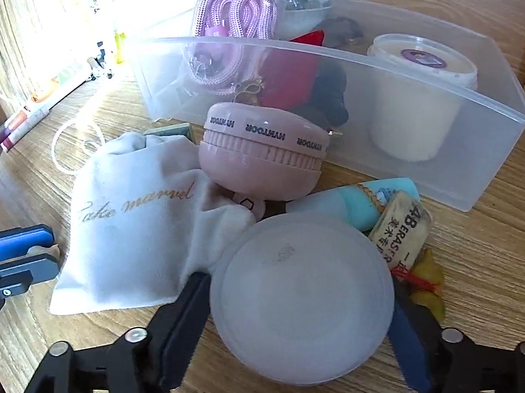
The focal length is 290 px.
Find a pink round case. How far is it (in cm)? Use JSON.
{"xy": [254, 150], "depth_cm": 11.3}
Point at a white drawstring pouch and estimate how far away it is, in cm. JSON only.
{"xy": [151, 221], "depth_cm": 10.5}
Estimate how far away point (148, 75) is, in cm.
18.2
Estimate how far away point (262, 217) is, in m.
0.14
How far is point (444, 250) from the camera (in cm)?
13.7
